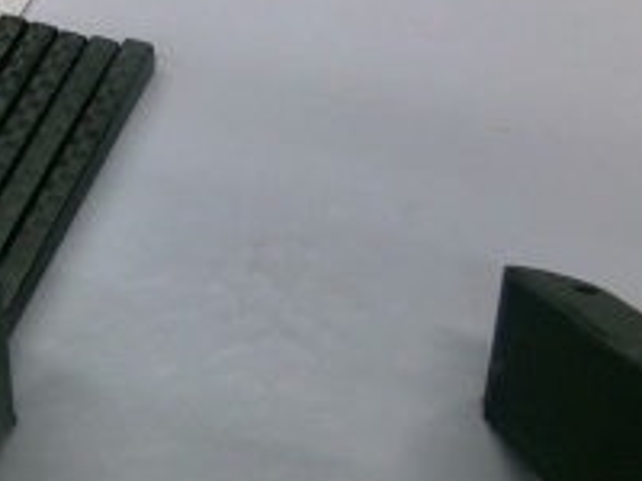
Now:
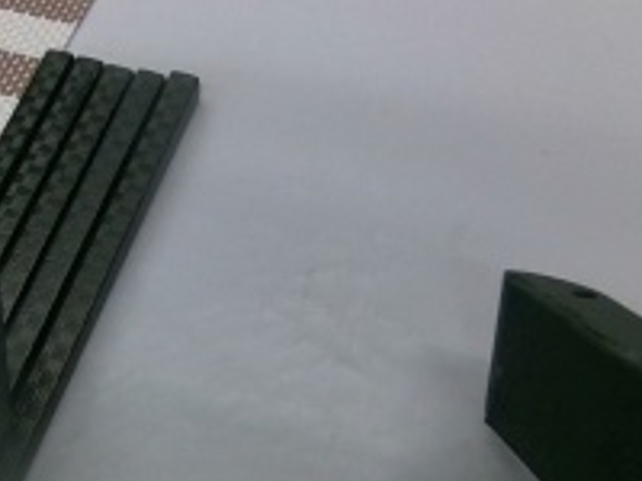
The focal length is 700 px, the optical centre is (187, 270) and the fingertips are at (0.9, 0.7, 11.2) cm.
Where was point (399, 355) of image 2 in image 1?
[348, 331]
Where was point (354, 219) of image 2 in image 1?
[308, 194]
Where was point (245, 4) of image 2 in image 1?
out of view
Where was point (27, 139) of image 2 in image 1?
out of view
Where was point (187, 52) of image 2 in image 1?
[145, 23]
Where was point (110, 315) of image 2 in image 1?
[50, 282]
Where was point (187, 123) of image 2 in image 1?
[141, 91]
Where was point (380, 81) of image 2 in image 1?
[342, 58]
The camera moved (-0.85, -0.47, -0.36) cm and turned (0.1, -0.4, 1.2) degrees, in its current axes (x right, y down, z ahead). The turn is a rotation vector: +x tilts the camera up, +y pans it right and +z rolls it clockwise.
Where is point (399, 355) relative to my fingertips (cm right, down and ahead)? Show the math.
In image 1: (348, 331)
Lens distortion: small
With the camera's turn undone = (348, 331) rotated by (-0.1, 0.4, -1.2) degrees = (354, 329)
Shift in x = 354 - 399 = -45 px
Pixels from centre = 354 - 187 = 167 px
Depth = (focal length * move right - pixels from centre * move ahead) / shift = (700 * (-0.85) - 167 * (-0.36)) / (-45) = (-595 - (-60.12)) / (-45) = -534.88 / (-45) = 11.9 cm
Right of the camera = (x - centre x) * depth / focal length = (399 - 187) * 11.9 / 700 = 3.6 cm
Down from the camera = (y - centre y) * depth / focal length = (355 - 270) * 11.9 / 700 = 1.4 cm
From the fingertips = (right, down, depth) - fingertips = (3.6, 1.4, 11.9) - (0.9, 0.7, 11.2) = (2.7, 0.7, 0.7) cm
Is that point where the fingertips would close? maybe
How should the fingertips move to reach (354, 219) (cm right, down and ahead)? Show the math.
In image 1: (308, 194)
Lens distortion: small
With the camera's turn undone = (308, 194) rotated by (-0.1, 0.4, -1.2) degrees = (311, 193)
Shift in x = 311 - 354 = -43 px
Pixels from centre = 311 - 187 = 124 px
Depth = (focal length * move right - pixels from centre * move ahead) / shift = (700 * (-0.85) - 124 * (-0.36)) / (-43) = (-595 - (-44.64)) / (-43) = -550.36 / (-43) = 12.8 cm
Right of the camera = (x - centre x) * depth / focal length = (354 - 187) * 12.8 / 700 = 3.1 cm
Down from the camera = (y - centre y) * depth / focal length = (219 - 270) * 12.8 / 700 = -0.9 cm
From the fingertips = (right, down, depth) - fingertips = (3.1, -0.9, 12.8) - (0.9, 0.7, 11.2) = (2.2, -1.6, 1.6) cm
Is that point where the fingertips would close? no
